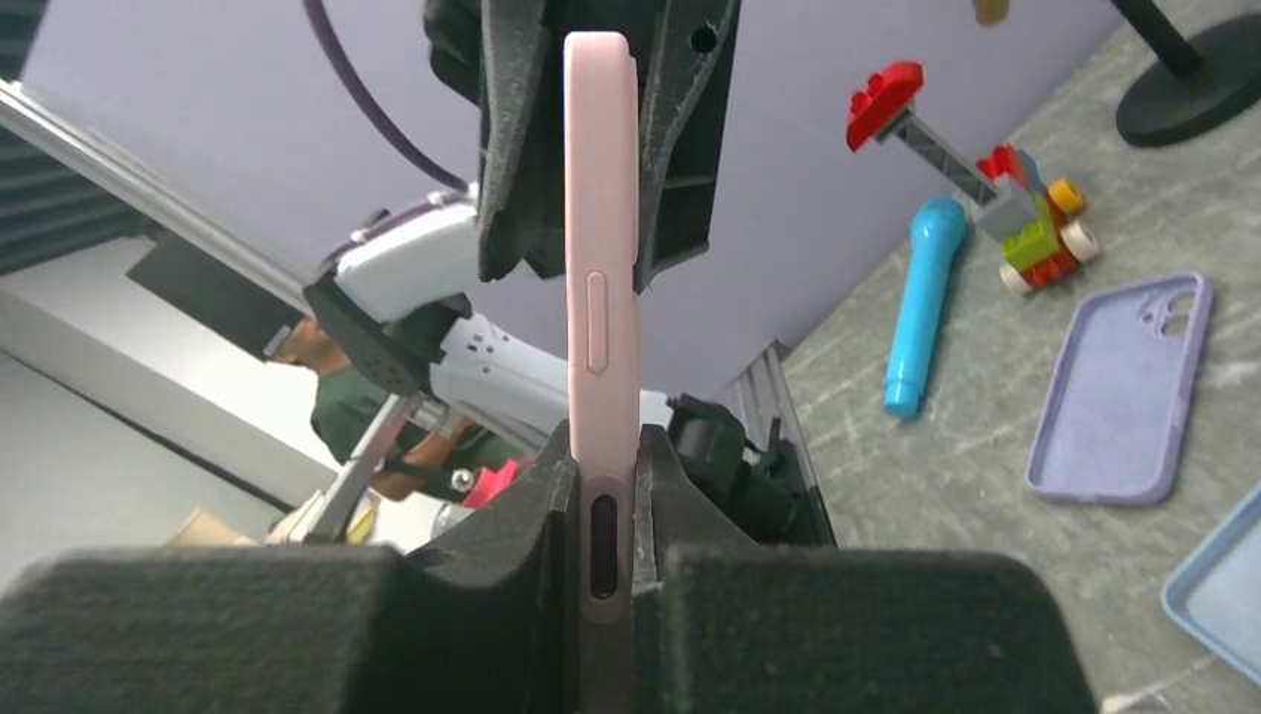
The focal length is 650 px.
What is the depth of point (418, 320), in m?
0.510
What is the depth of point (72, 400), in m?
2.912
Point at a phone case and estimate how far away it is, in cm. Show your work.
Pixel: (1118, 400)
Edge pixels: (1055, 370), (1188, 399)
Span in pixels = √((1188 − 1055)² + (399 − 370)²) = 136 px
Actual span ≈ 8.0 cm
Depth = focal length × actual span ÷ span in pixels = 650 × 8.0 ÷ 136 = 38.2 cm
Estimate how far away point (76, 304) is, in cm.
286.6
